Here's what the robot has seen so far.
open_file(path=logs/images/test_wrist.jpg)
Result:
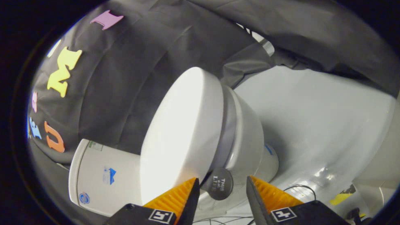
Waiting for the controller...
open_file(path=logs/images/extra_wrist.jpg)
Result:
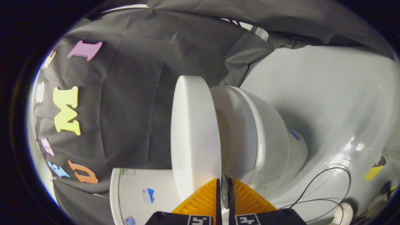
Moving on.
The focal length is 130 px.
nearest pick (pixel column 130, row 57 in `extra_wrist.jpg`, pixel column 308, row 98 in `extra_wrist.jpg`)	pixel column 308, row 98 in `extra_wrist.jpg`
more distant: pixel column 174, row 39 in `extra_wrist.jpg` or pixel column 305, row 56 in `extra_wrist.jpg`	pixel column 174, row 39 in `extra_wrist.jpg`
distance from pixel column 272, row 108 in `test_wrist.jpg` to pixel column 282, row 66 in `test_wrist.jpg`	0.32m
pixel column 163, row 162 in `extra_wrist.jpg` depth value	1.14m
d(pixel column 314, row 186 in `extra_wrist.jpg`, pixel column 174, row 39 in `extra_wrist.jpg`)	1.15m
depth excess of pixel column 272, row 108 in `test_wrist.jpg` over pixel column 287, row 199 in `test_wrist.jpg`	0.48m
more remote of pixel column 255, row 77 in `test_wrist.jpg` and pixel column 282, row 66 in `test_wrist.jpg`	pixel column 255, row 77 in `test_wrist.jpg`
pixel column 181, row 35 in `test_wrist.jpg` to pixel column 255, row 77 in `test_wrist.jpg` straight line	0.60m
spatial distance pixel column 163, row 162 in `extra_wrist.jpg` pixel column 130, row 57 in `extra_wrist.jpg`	1.06m
